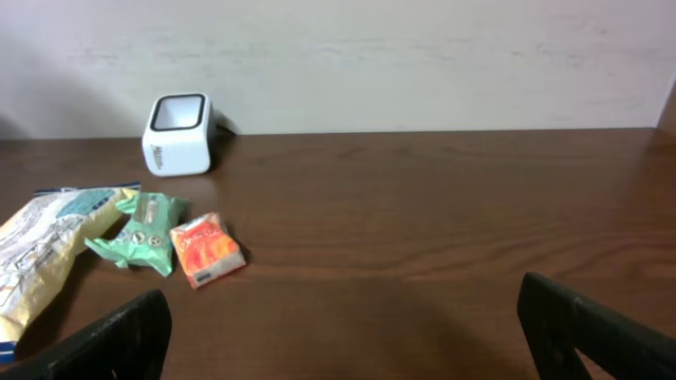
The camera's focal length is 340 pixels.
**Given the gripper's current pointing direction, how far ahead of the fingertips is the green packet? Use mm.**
199 mm

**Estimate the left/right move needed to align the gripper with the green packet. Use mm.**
185 mm to the left

